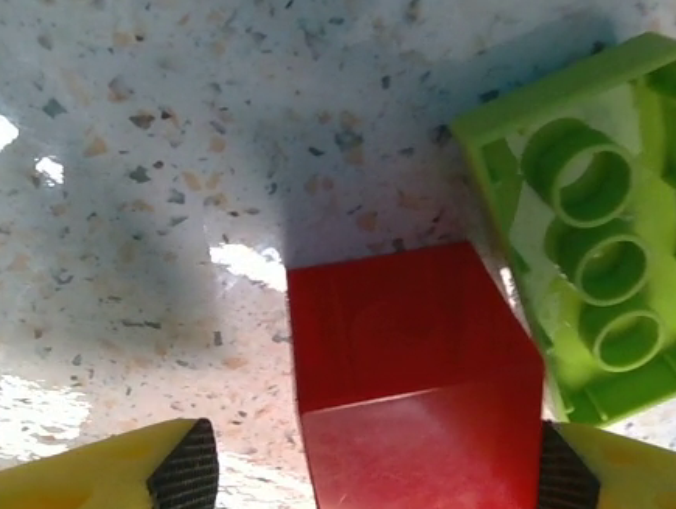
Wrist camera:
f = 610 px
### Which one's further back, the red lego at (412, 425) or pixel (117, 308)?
Pixel (117, 308) is the farther one.

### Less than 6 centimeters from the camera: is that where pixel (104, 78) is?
no

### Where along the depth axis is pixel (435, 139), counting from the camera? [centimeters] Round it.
About 9 centimeters from the camera.

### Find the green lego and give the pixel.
(606, 231)

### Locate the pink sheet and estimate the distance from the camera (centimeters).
I can't spot any pink sheet.

